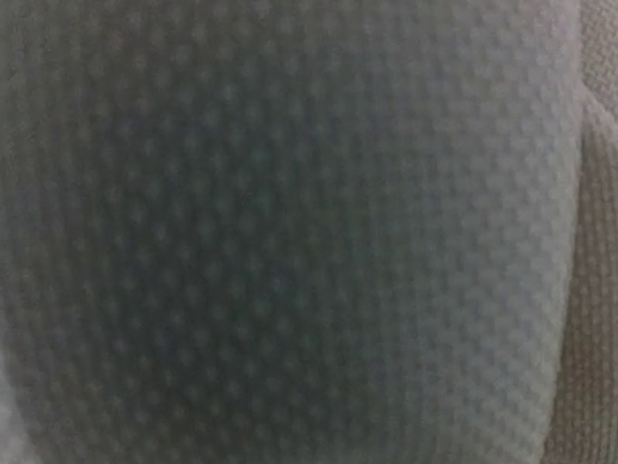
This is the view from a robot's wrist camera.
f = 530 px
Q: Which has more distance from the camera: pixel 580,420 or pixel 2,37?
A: Pixel 580,420
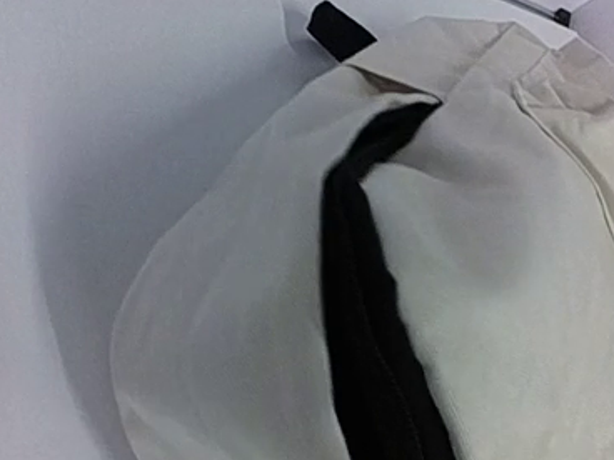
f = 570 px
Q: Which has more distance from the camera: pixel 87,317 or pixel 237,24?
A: Pixel 237,24
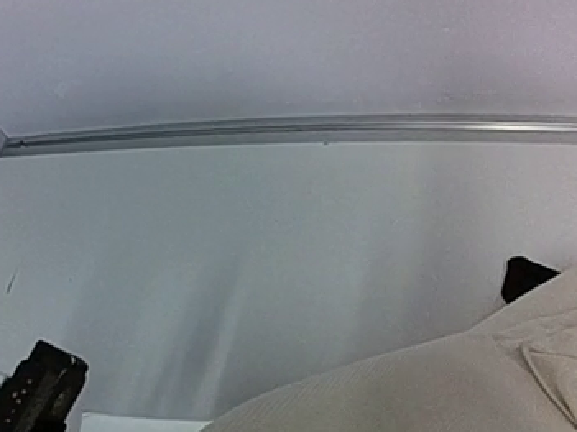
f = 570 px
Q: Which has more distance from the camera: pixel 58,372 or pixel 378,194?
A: Pixel 378,194
